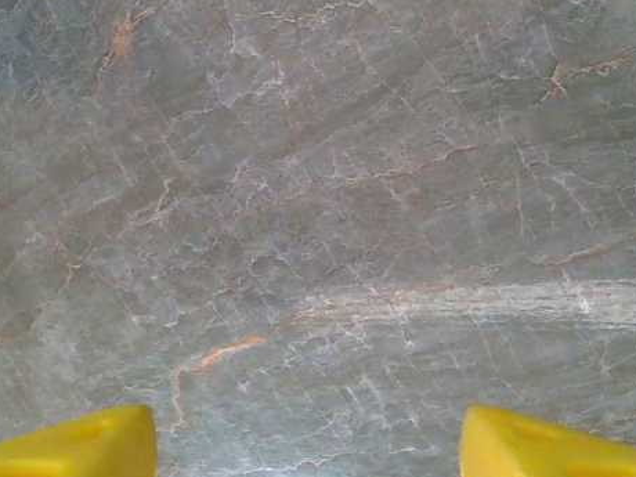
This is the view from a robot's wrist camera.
Prompt: Judge whether the point at [451, 268] lies more than 34 centimeters away from the camera.
Response: no

Prompt: Judge whether the point at [239, 51] lies more than 38 centimeters away from the camera.
Response: no

Prompt: Judge whether the point at [517, 317] lies more than 40 centimeters away from the camera.
Response: no

Prompt: Judge whether the point at [356, 166] lies more than 30 centimeters away from the camera.
Response: no

